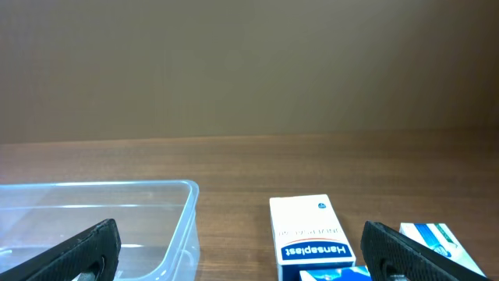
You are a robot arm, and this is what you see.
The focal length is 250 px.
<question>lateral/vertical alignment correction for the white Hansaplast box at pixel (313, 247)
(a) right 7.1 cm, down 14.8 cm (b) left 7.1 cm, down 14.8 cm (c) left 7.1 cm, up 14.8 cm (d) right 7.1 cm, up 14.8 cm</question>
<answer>a</answer>
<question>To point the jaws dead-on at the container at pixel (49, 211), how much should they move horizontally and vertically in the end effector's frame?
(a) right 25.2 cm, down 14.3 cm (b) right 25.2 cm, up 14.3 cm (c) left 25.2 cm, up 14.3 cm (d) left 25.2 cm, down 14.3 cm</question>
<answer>d</answer>
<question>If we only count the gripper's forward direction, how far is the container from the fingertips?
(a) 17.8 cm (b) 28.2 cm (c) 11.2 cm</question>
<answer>a</answer>
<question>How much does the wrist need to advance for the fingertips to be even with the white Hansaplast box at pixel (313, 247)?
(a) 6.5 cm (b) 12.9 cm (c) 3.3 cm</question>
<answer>b</answer>
